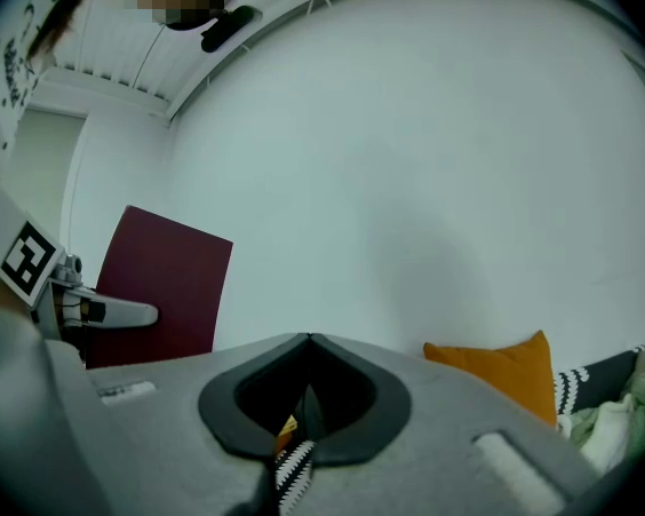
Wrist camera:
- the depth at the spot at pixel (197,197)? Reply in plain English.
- The camera is 0.929 m from the spot at pixel (197,197).
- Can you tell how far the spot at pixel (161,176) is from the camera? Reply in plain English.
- 1.252 m, roughly.
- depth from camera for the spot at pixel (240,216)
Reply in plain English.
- Its depth is about 0.735 m.
